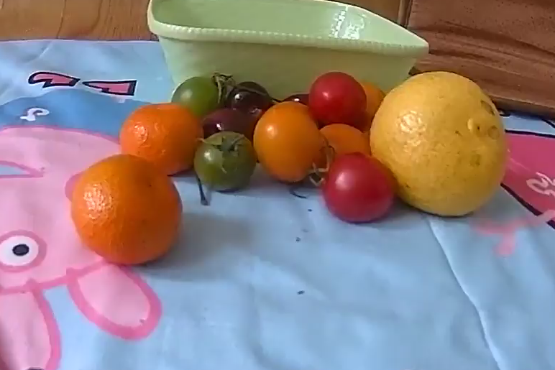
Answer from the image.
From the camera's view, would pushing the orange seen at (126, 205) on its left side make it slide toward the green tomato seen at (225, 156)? yes
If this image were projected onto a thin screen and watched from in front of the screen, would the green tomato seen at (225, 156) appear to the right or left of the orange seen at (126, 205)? right
